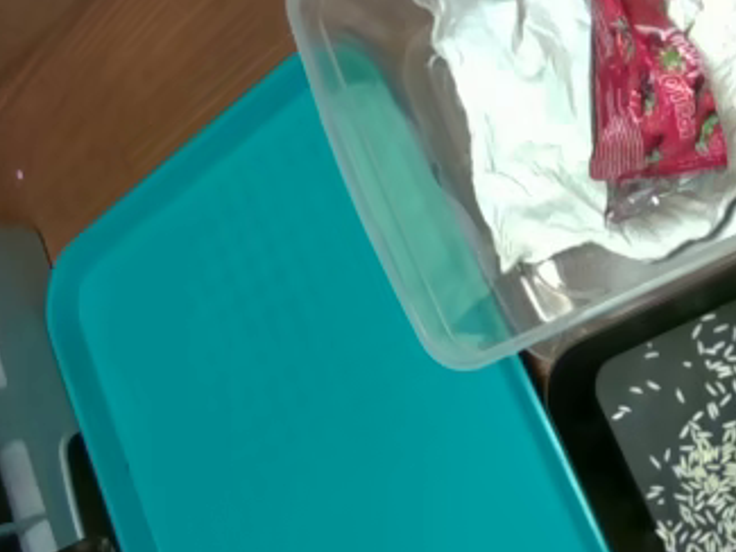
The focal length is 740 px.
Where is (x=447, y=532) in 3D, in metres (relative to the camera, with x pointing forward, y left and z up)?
(0.373, -0.041, -0.133)

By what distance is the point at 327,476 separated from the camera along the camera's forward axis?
0.42m

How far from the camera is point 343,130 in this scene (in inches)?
11.87

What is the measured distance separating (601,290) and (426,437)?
0.12 metres

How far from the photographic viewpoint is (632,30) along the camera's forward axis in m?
0.29

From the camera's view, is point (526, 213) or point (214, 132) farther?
point (214, 132)

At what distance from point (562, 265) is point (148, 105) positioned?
31.3 cm

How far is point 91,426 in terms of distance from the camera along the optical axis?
0.51 m

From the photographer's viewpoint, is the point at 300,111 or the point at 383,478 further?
the point at 300,111

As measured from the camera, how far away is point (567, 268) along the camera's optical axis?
0.34m

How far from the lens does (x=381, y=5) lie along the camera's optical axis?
0.34 meters

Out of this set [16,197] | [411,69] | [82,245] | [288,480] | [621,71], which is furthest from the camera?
[16,197]

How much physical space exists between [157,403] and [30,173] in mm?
212

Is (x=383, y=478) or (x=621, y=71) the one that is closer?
(x=621, y=71)

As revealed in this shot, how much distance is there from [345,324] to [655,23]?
0.728 ft

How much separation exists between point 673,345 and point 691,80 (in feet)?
0.38

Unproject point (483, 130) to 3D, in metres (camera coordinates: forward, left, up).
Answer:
(0.358, -0.057, 0.071)

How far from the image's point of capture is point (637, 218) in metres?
0.31

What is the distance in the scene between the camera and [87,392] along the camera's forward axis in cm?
51.9

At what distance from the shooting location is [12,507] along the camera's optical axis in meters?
0.47

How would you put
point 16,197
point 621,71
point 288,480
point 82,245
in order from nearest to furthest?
point 621,71
point 288,480
point 82,245
point 16,197

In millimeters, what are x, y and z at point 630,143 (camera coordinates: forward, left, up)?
(283, -105, 53)

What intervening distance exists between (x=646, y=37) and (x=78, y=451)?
426 mm
